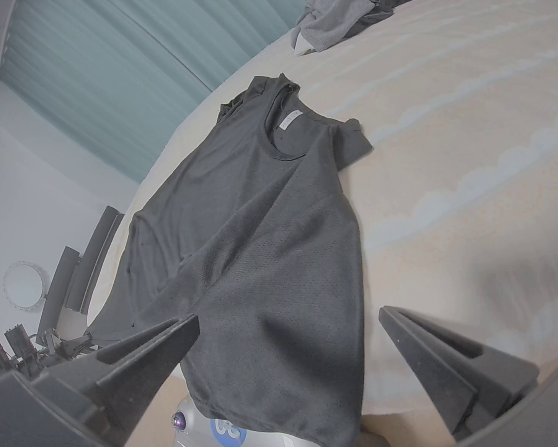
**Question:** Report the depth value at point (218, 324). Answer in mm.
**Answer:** 137

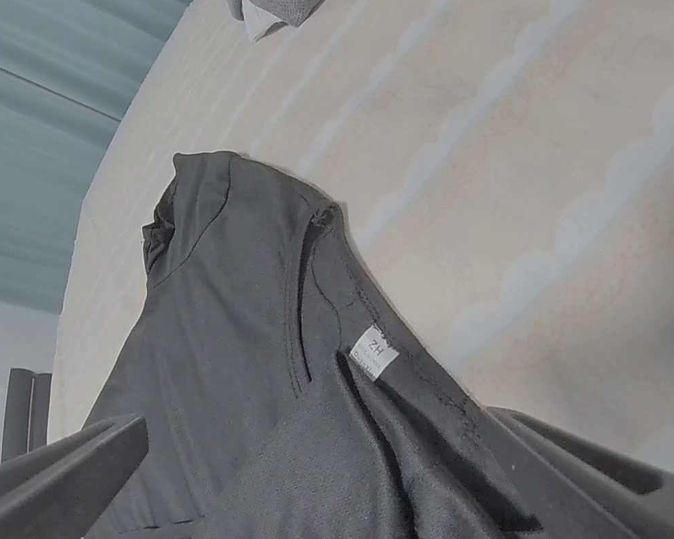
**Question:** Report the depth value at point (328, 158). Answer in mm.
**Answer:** 218

